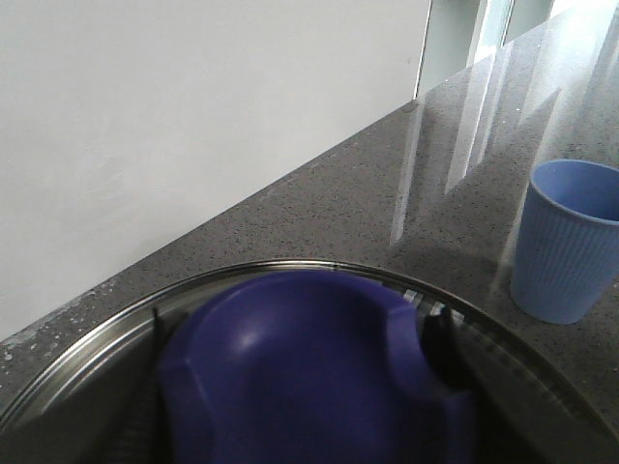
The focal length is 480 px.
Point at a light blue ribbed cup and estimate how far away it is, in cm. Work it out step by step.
Position in the image: (566, 265)
Edge pixels: (558, 323), (583, 160)
Apparent size = √((583 - 558)² + (323 - 160)²) = 165 px
Real size ≈ 12.3 cm
Distance from the camera = focal length · real size / apparent size = 480 · 12.3 / 165 = 35.8 cm
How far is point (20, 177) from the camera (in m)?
0.289
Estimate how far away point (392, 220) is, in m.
0.479
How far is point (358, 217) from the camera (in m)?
0.480
